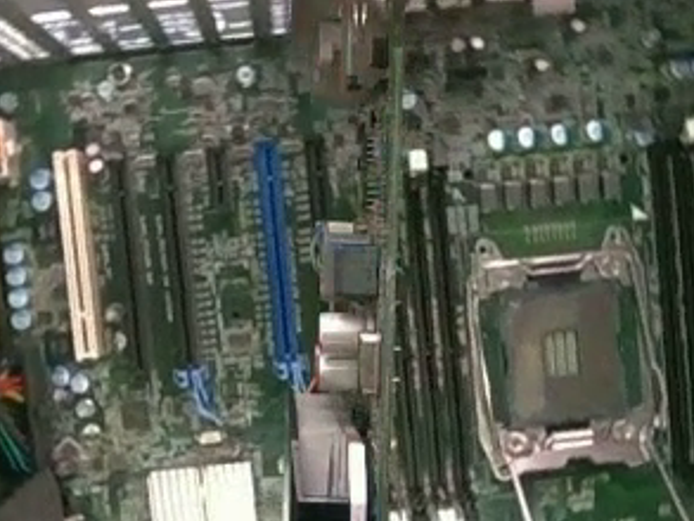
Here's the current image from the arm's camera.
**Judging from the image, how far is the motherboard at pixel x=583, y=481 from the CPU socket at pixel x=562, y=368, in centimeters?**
5.0 cm

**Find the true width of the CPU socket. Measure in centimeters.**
7.6 cm

